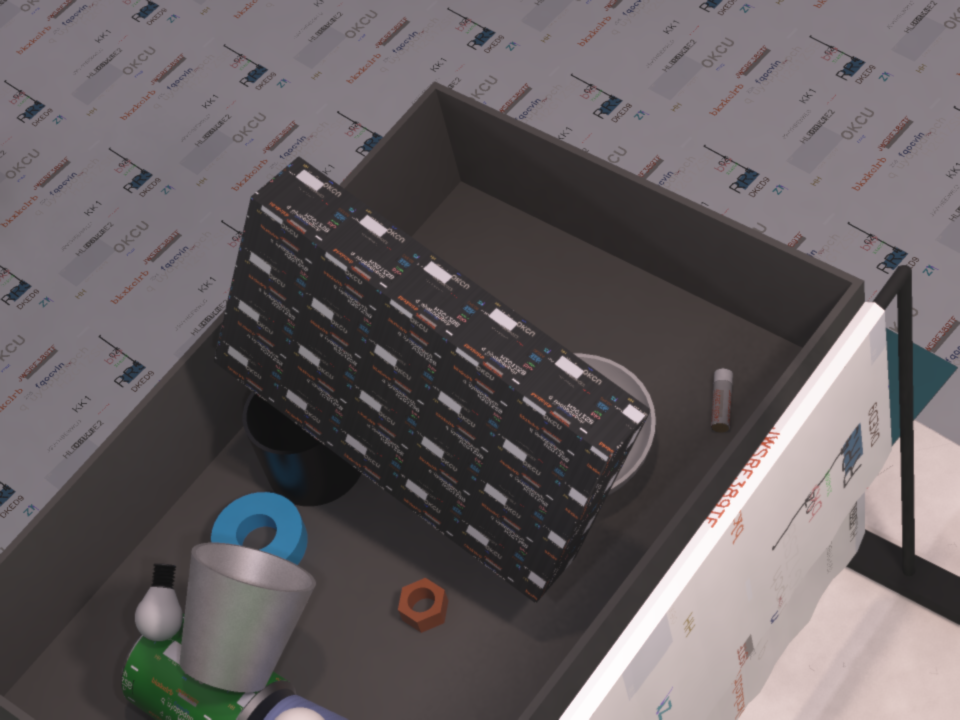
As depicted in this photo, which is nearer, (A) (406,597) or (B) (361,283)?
(B) (361,283)

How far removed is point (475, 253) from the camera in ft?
5.89

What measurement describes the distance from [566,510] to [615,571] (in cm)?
17.7

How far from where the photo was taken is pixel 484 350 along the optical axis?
4.615 ft

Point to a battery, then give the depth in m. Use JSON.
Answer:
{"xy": [721, 400], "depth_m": 1.655}

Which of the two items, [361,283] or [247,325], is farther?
[247,325]

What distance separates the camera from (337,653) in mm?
1601

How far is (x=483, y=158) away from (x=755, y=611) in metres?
0.62

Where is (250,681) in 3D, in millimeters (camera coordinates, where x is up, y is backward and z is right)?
(-218, -1478, -156)

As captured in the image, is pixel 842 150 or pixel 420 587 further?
pixel 842 150

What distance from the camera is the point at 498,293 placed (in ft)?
5.80

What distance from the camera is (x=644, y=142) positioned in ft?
9.60

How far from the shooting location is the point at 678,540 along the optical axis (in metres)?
1.49

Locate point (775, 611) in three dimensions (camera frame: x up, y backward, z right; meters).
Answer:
(-0.150, -1.302, 0.177)

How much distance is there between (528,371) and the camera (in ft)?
4.61

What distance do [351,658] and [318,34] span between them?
5.585 feet

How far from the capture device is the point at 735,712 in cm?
139.7

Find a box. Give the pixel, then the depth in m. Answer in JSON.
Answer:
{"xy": [422, 379], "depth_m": 1.446}

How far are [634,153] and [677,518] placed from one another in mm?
1489
